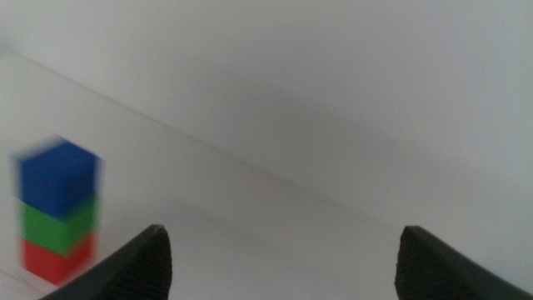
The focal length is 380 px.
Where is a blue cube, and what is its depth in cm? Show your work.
Pixel: (57, 178)
Edge pixels: (40, 210), (73, 143)
Apparent size = sqrt((73 - 40)^2 + (210 - 143)^2) = 75 px
Real size ≈ 6.6 cm
Distance = focal length * real size / apparent size = 380 * 6.6 / 75 = 33.4 cm
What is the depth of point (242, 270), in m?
0.476
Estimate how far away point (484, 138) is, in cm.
53.3
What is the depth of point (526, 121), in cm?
50.4
